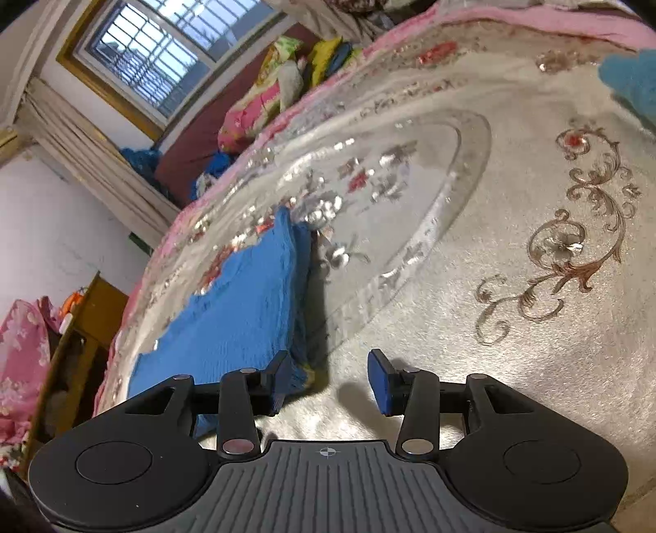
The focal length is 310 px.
What's the distance from my viewpoint to the spot at pixel [296, 424]? Answer: About 7.4 inches.
Camera-to-wooden cabinet range? Answer: About 45.5 inches.
What's the distance between the spot at pixel [512, 456] and the spot at pixel [378, 326]? Answer: About 5.7 inches.
